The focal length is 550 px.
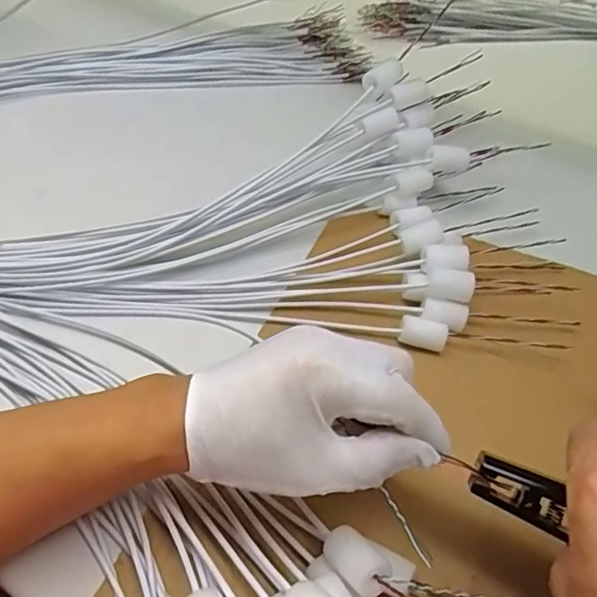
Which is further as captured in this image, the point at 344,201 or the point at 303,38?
the point at 303,38

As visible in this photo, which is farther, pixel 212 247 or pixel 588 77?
pixel 588 77

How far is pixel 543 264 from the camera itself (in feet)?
1.510

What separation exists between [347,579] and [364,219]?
30.3cm

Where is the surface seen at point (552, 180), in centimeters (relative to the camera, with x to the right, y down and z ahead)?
(25.5, -11.8, 55.4)

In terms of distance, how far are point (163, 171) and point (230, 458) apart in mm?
496

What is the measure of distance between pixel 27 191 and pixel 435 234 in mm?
458

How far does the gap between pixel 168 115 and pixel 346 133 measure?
0.275 m

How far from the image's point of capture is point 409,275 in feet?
1.433

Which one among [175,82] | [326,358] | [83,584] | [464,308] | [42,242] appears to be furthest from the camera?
[175,82]

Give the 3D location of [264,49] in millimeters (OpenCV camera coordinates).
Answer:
(-42, -306, 679)

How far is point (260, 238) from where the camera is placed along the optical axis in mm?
473

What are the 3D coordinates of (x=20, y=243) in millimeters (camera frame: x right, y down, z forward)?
(-231, -46, 459)

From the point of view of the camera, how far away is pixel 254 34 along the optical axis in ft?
2.258

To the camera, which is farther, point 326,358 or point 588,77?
point 588,77

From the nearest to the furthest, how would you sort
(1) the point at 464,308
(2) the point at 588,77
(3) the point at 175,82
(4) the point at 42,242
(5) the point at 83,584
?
(5) the point at 83,584 → (1) the point at 464,308 → (4) the point at 42,242 → (3) the point at 175,82 → (2) the point at 588,77

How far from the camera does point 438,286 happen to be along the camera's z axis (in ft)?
1.365

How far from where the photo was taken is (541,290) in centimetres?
44.9

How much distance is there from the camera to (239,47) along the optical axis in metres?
0.676

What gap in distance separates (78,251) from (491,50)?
0.599 meters

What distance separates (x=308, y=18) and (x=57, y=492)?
2.157 feet

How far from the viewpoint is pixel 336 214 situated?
0.491 metres

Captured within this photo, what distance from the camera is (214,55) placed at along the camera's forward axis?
668 mm
